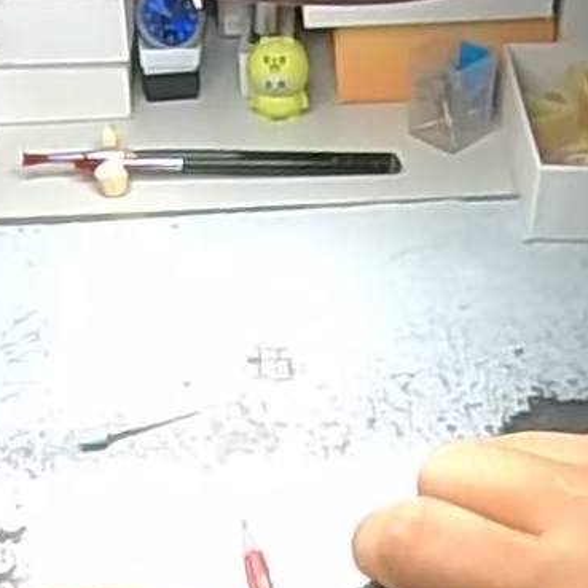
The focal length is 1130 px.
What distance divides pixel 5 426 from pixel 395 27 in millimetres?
311

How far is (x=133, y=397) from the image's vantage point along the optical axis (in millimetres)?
463

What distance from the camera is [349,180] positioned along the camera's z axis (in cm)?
57.8

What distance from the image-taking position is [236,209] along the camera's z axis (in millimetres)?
563

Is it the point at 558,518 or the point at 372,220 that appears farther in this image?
the point at 372,220

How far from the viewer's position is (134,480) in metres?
0.430

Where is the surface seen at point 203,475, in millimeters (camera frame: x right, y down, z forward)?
(-34, 67, 431)

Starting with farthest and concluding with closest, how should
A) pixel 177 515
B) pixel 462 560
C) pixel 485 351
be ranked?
1. pixel 485 351
2. pixel 177 515
3. pixel 462 560

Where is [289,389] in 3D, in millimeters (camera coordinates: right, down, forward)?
(-2, 38, 466)

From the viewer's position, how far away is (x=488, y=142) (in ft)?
1.977

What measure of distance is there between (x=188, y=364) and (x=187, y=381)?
0.41 inches

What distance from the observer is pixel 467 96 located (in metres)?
0.596

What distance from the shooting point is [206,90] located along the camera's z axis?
2.134 ft

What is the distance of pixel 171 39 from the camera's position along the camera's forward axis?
622 mm

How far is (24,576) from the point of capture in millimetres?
403

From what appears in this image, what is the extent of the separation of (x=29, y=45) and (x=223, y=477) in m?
0.290

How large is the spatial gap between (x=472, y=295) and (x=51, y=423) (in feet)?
0.621

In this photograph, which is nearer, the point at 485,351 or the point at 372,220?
the point at 485,351

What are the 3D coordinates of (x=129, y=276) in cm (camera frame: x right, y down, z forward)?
(-7.6, -0.8, 52.3)

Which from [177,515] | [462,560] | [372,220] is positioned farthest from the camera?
[372,220]

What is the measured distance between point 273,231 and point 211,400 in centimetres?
11.6

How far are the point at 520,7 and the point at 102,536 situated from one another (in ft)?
1.172

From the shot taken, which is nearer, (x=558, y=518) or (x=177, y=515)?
(x=558, y=518)
